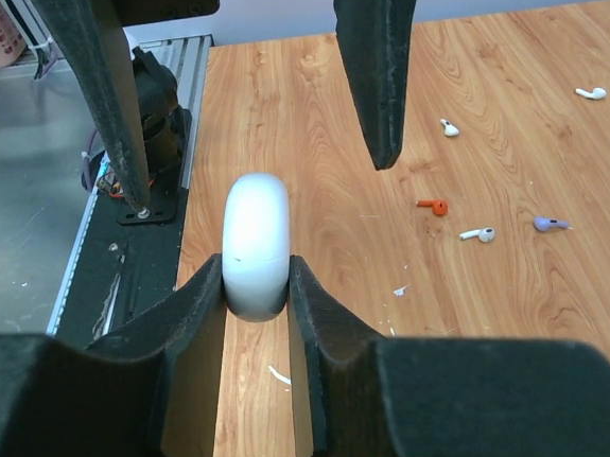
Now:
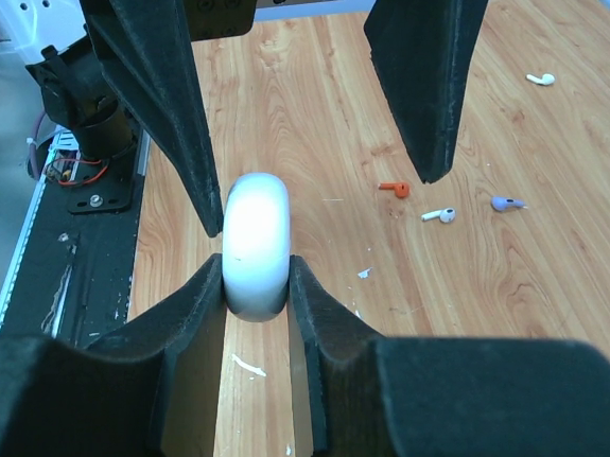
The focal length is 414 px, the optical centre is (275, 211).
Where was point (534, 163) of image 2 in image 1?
[581, 182]
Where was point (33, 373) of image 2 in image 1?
on the gripper
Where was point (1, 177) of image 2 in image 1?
[58, 188]
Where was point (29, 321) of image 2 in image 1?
[81, 325]
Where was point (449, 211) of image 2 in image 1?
[488, 231]
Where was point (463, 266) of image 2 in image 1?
[501, 287]
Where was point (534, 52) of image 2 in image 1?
[584, 64]
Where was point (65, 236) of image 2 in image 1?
[114, 246]
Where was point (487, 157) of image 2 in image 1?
[530, 175]
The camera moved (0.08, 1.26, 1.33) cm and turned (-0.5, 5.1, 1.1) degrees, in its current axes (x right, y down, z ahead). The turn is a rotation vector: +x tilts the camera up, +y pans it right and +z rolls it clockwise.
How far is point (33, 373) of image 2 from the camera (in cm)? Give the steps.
In image 1: it moves with the camera, so can't triangulate
Depth by eye ~ 3.4 cm
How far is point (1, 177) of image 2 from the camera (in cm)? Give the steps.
In image 1: (58, 188)
Lens distortion: small
With the camera's turn undone = (58, 188) rotated by (0.5, -5.1, -1.1) degrees = (8, 188)
Disparity in y = 188 - 177 = 11 px
Pixels from centre = 188 - 211 = -23 px
Depth = (focal length * move down - pixels from centre * move ahead) / disparity = (414 * 1.26 - (-23) * 1.33) / 11 = (521.64 - (-30.59)) / 11 = 552.23 / 11 = 50.2 cm
